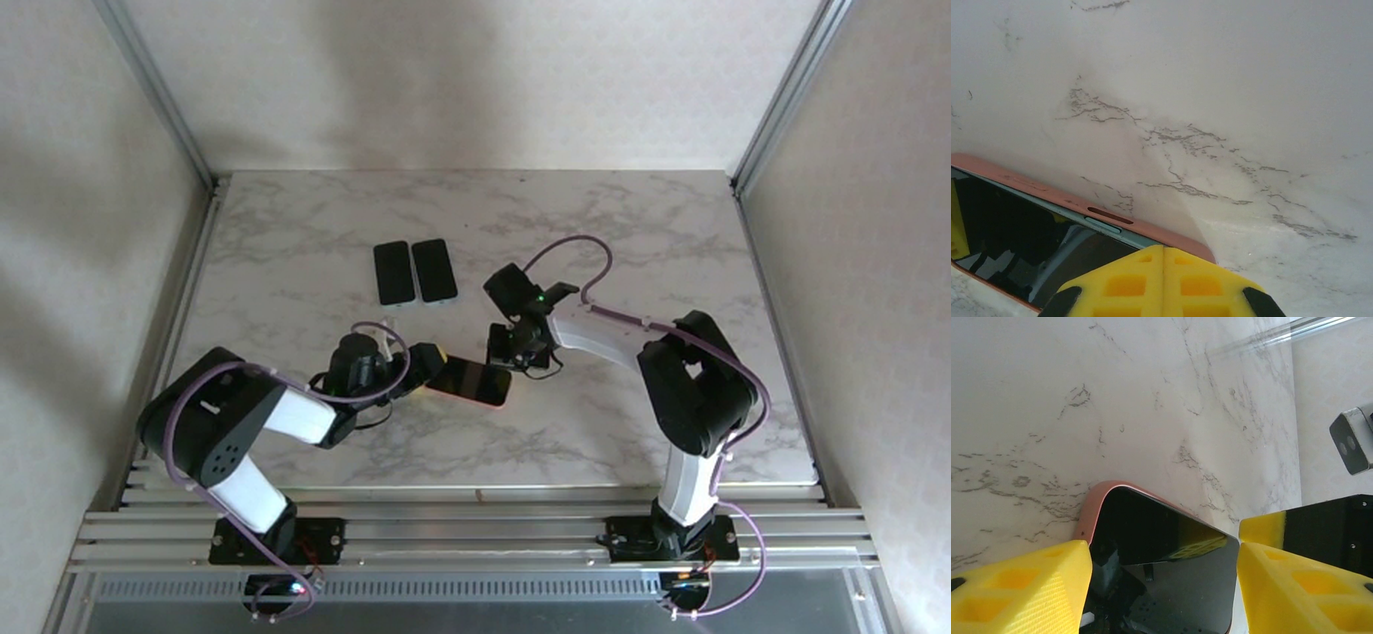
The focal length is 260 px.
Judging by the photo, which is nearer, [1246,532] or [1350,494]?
[1246,532]

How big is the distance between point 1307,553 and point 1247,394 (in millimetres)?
217

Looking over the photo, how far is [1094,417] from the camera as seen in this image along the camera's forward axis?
0.386 feet

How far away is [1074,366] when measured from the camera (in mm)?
110

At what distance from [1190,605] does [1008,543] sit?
0.114 meters

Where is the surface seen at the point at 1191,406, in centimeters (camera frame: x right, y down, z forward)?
(2.3, -5.1, 19.5)

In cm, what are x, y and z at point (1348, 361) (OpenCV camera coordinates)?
(46.0, -27.6, 62.5)

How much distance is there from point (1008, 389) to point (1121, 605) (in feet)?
0.313

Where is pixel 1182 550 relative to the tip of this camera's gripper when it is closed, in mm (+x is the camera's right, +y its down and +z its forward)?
(11, 15, 55)

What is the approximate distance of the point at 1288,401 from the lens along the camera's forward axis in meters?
0.566

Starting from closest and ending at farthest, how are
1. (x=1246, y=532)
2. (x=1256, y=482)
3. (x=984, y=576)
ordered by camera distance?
(x=984, y=576)
(x=1246, y=532)
(x=1256, y=482)

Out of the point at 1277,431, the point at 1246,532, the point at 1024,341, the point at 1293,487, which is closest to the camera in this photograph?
the point at 1024,341

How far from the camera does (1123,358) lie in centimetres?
13.6

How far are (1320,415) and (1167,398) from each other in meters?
0.634

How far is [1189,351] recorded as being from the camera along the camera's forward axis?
0.198 metres

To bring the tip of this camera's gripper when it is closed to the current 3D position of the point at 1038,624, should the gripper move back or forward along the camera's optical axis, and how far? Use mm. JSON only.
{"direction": "back", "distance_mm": 35}

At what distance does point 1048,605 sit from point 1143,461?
9.1 centimetres

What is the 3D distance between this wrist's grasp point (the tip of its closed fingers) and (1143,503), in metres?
0.034

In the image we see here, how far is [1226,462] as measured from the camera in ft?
0.798

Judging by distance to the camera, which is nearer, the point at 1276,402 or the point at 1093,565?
the point at 1093,565

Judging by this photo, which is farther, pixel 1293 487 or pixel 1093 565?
pixel 1293 487

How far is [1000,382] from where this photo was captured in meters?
0.086

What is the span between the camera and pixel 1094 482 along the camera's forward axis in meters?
0.115

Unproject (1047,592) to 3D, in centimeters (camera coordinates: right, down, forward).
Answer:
(-2.8, 2.9, 6.4)

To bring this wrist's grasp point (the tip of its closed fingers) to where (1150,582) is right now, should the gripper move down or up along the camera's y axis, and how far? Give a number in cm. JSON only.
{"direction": "down", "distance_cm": 2.3}

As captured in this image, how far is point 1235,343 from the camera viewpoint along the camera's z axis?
0.290 m

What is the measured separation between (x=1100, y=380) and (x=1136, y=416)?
2.8 centimetres
